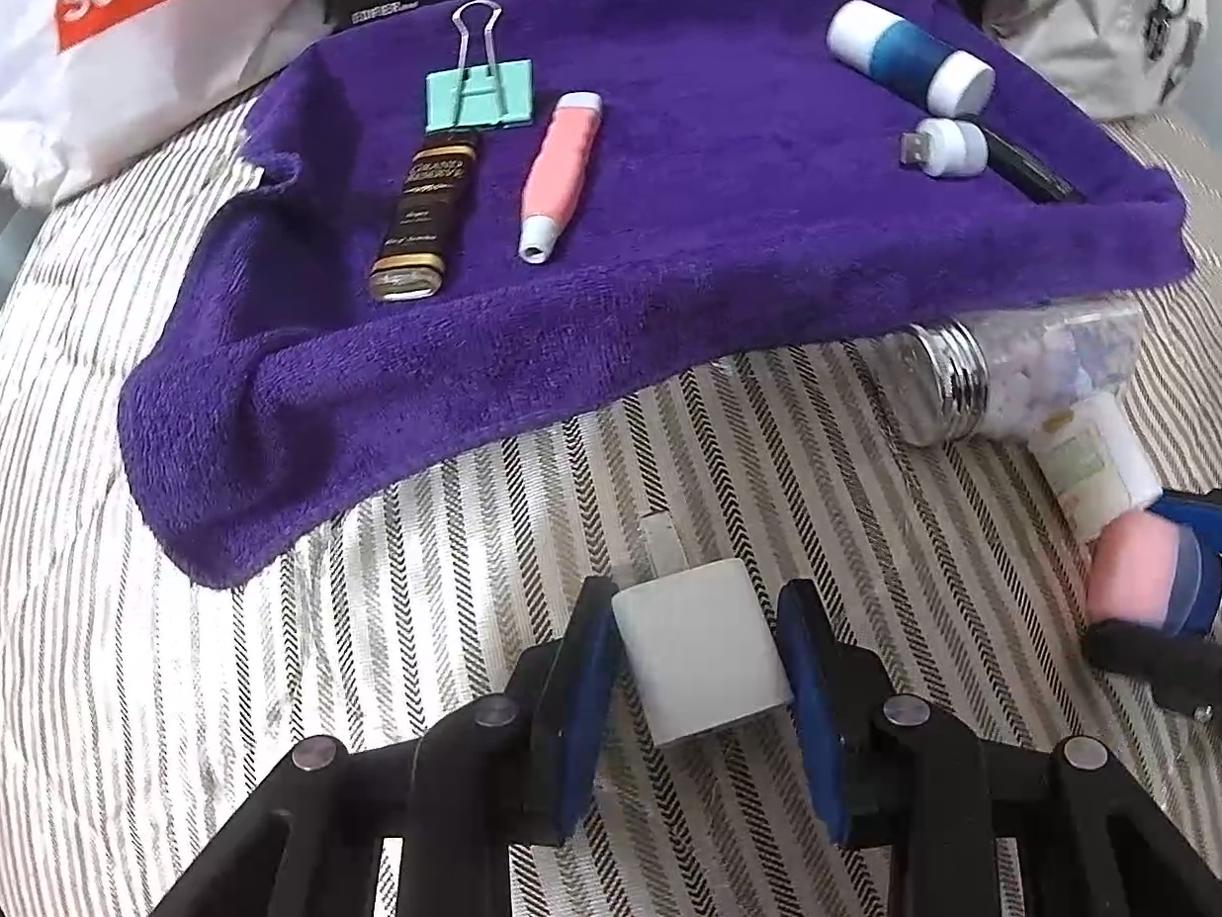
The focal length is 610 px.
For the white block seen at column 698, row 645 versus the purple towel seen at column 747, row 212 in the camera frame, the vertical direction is down.
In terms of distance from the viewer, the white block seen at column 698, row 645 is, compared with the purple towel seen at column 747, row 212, closer.
